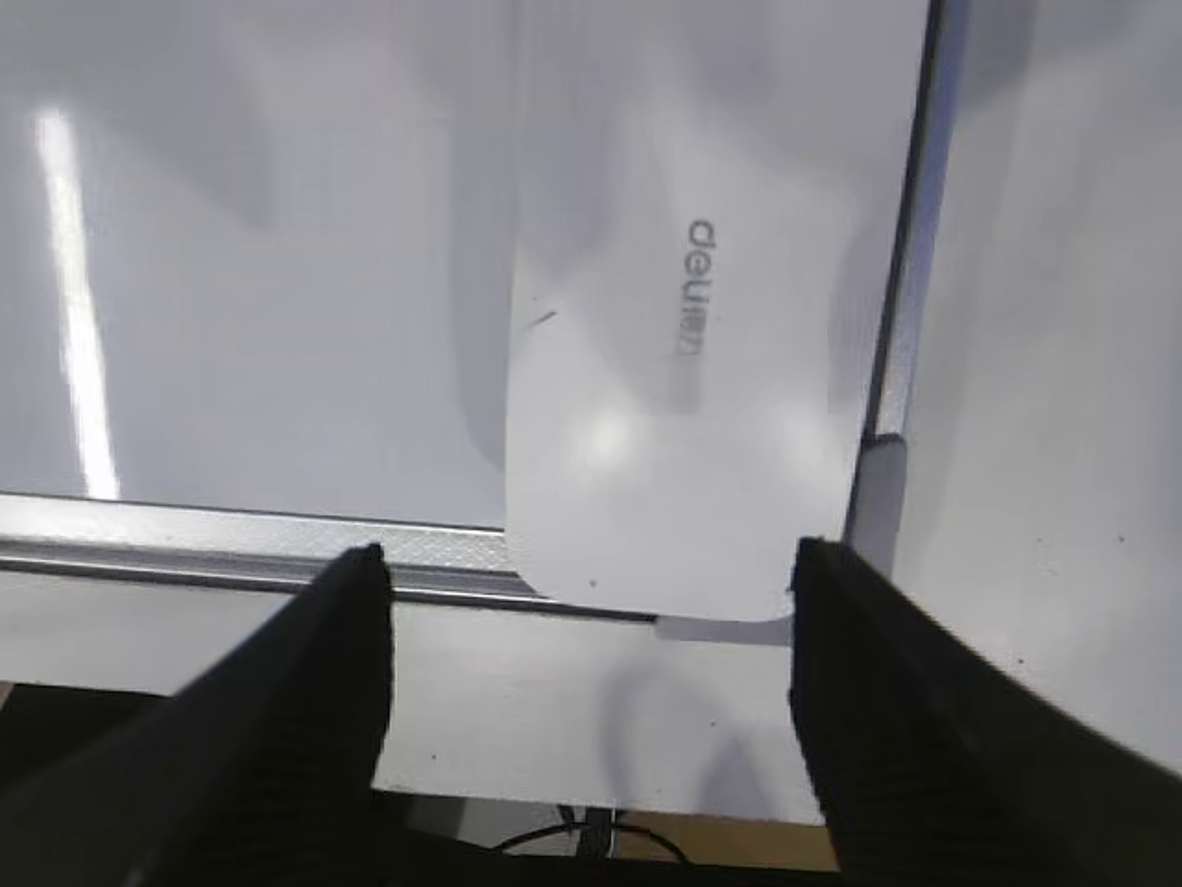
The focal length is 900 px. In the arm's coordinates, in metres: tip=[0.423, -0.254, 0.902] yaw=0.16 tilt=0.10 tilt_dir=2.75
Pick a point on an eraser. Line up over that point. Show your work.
Eraser: pixel (684, 350)
Spot straight below the gripper: (602, 455)
Offset right in the image ≈ 0.014 m
Offset up in the image ≈ 0.020 m
Image right, in the arm's axes = (cos(yaw), sin(yaw)) = (cos(0.16), sin(0.16)) = (0.987, 0.159)
Image up, in the arm's axes = (-sin(yaw), cos(yaw)) = (-0.159, 0.987)
Move = offset right × image right + offset up × image up = 0.014 × (0.987, 0.159) + 0.020 × (-0.159, 0.987) = (0.011, 0.022) m
Target = tip + move = (0.423, -0.254) + (0.011, 0.022) = (0.434, -0.232) m
Distance to move = √(0.011² + 0.022²) = 0.025 m
Lined up before the move (within 0.02 m)? 0.025 ≥ 0.02, so no
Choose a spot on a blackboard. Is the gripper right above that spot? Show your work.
Blackboard: pixel (257, 276)
Spot straight below the gripper: (602, 455)
Offset right in the image ≈ -0.075 m
Offset up in the image ≈ 0.023 m
Image right, in the arm's axes = (cos(yaw), sin(yaw)) = (cos(0.16), sin(0.16)) = (0.987, 0.159)
Image up, in the arm's axes = (-sin(yaw), cos(yaw)) = (-0.159, 0.987)
Move = offset right × image right + offset up × image up = -0.075 × (0.987, 0.159) + 0.023 × (-0.159, 0.987) = (-0.078, 0.011) m
Target = tip + move = (0.423, -0.254) + (-0.078, 0.011) = (0.345, -0.243) m
Distance to move = √((-0.078)² + 0.011²) = 0.079 m
Lined up (within 0.02 m)? 0.079 ≥ 0.02, so no
